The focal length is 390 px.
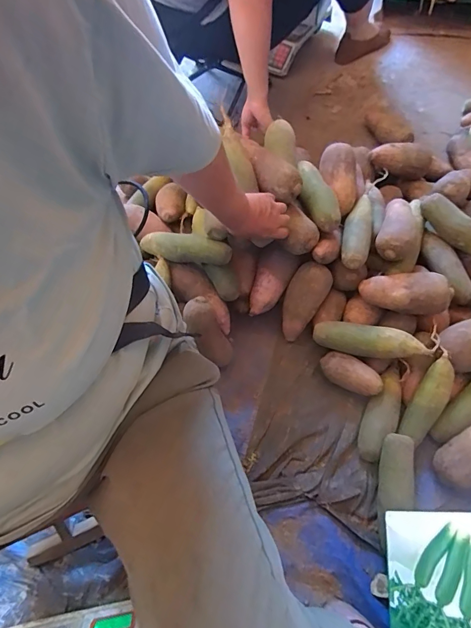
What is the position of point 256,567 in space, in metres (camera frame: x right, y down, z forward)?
(0.015, 0.183, 0.284)

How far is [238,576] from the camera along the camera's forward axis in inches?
10.66

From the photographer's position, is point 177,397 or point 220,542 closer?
point 220,542

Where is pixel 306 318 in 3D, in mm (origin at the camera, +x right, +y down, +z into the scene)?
(142, 9, 785)

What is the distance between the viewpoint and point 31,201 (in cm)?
19.7

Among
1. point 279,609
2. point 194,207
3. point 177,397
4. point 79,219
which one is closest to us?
point 79,219

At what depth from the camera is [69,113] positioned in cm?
18.3

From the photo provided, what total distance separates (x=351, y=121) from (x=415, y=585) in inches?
43.13

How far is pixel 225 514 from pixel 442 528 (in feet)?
1.188

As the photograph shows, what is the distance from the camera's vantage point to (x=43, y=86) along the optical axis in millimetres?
168

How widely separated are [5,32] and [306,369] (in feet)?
2.319

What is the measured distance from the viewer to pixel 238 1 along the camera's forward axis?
76.6 centimetres

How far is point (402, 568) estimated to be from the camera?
1.699ft

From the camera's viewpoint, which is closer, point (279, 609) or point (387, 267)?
point (279, 609)

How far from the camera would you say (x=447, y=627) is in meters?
0.456

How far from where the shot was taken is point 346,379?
2.352ft

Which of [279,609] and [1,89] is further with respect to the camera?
[279,609]

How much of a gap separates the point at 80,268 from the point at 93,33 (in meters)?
0.119

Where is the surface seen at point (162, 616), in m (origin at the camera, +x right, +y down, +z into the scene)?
(-0.050, 0.207, 0.269)

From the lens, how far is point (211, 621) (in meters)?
0.251

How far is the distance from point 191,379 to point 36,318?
20.7 centimetres

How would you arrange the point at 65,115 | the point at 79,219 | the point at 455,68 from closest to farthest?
the point at 65,115 < the point at 79,219 < the point at 455,68

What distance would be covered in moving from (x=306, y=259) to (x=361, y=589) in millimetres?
562
